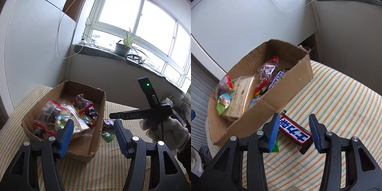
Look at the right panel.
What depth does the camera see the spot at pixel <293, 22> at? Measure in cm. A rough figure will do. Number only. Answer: 37
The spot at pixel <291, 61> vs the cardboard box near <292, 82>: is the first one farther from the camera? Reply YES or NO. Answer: YES
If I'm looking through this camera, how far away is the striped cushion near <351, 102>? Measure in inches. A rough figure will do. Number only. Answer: 5
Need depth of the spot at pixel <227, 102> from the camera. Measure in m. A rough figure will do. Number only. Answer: 0.17
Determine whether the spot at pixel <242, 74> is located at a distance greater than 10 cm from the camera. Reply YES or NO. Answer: YES
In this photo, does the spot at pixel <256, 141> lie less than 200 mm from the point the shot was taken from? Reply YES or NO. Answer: YES
